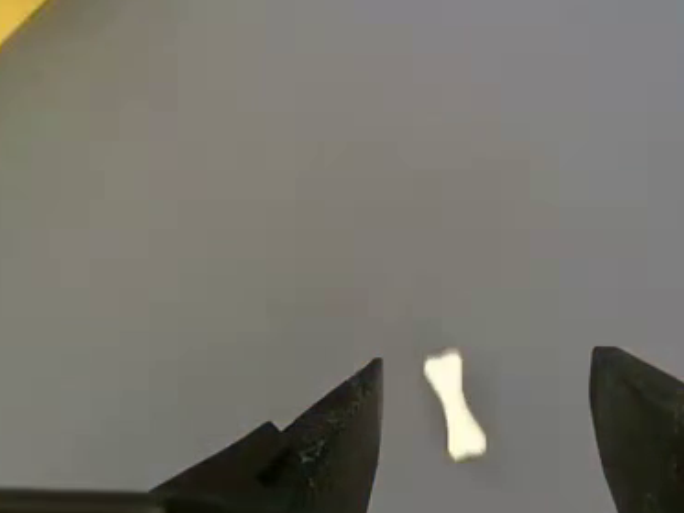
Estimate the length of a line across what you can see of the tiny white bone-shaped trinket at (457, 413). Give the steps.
Actual span ≈ 2.7 cm
Edge pixels: (439, 354), (471, 459)
Span in the image = sqrt((471 - 439)^2 + (459 - 354)^2) = 110 px
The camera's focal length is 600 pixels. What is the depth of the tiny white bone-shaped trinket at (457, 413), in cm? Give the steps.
Distance from the camera = focal length * actual span / span in the image = 600 * 2.7 / 110 = 14.7 cm
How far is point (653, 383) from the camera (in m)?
0.09
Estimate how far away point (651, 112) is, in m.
0.18
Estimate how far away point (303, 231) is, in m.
0.15
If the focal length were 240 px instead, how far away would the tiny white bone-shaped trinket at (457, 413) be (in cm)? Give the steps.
Distance from the camera = focal length * actual span / span in the image = 240 * 2.7 / 110 = 5.9 cm
